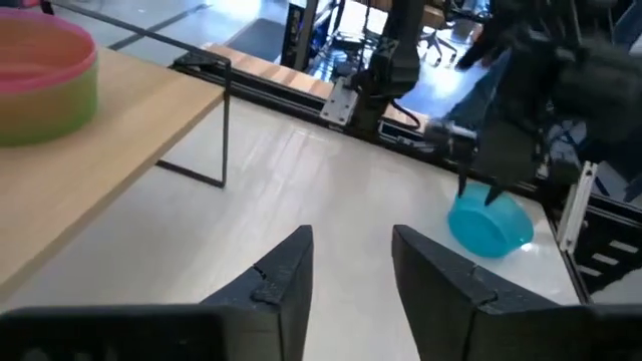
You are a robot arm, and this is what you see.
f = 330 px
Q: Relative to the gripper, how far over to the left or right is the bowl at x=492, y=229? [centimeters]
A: Best guess: 22.5 cm to the right.
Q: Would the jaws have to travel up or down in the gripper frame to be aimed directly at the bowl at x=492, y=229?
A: You'd move down.
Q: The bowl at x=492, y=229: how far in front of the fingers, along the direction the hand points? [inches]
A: Around 12.2 in to go.
